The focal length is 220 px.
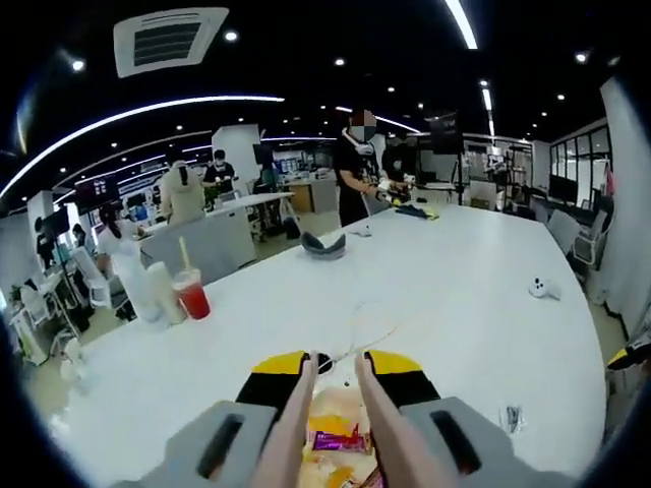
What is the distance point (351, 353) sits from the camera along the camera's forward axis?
38.2cm

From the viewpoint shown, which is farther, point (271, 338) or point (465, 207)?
point (465, 207)

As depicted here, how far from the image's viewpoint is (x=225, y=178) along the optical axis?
331.8 centimetres

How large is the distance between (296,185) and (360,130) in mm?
3488

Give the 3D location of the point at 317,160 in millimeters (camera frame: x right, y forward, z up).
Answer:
(-393, 5510, 2515)

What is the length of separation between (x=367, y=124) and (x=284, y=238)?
253.8 cm

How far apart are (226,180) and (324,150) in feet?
10.161

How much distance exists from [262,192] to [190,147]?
130.25 inches

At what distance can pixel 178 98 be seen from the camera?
6.395 ft

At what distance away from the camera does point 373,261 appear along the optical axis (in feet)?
2.412

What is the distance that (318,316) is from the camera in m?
0.495

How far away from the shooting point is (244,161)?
15.646ft

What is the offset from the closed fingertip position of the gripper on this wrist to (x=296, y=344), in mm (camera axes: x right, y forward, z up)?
(-72, 292, -142)

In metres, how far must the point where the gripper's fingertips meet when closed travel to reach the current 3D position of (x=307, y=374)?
0.042

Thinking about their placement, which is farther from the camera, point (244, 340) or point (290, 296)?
point (290, 296)

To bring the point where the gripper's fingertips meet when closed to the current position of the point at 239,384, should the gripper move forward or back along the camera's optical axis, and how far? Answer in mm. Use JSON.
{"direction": "forward", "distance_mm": 189}

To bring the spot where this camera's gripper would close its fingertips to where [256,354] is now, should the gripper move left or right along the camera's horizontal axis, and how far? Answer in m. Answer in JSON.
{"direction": "left", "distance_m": 0.153}

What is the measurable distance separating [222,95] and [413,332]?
3885 millimetres

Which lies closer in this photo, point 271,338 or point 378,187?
point 271,338

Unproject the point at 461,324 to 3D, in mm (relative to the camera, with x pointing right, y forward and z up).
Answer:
(291, 401, -164)

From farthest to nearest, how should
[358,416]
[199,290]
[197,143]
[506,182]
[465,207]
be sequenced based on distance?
[197,143], [506,182], [465,207], [199,290], [358,416]

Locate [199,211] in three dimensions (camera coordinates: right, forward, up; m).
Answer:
(-1.228, 1.700, 0.370)

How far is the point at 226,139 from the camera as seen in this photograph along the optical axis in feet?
14.392

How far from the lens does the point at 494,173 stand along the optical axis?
12.750 feet

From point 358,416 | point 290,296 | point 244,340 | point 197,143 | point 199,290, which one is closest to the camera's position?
point 358,416

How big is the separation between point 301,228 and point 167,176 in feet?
8.298

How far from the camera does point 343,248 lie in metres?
0.788
